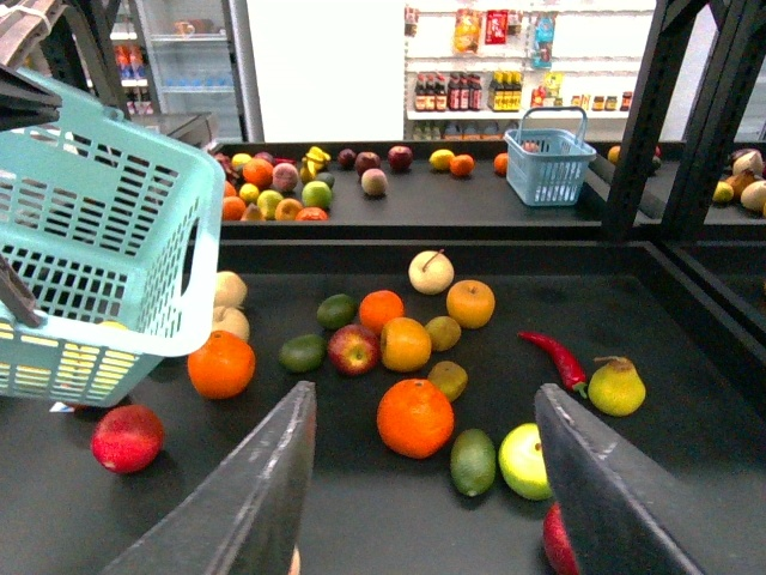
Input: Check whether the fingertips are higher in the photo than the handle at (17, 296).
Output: No
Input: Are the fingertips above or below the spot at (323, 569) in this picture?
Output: Above
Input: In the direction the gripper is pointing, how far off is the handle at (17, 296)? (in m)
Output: 0.198 m
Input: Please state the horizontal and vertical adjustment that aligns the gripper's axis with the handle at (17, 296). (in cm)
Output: Left by 25.5 cm and down by 9.2 cm
